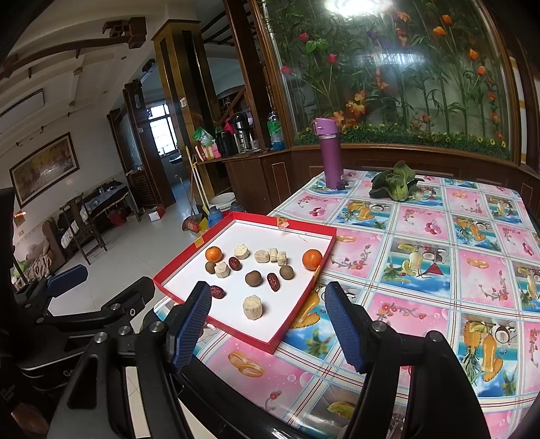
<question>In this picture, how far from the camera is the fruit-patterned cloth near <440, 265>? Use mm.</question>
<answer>Close to 257mm.</answer>
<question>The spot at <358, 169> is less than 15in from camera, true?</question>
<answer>No</answer>
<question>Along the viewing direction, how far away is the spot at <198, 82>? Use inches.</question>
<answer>Estimated at 71.2in.</answer>
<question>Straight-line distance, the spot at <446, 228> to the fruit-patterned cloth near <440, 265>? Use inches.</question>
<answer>I'd say 5.0in.</answer>
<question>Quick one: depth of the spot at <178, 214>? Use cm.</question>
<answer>That's 291.3cm.</answer>
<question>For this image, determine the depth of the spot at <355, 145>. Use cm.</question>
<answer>Looks like 122.9cm.</answer>
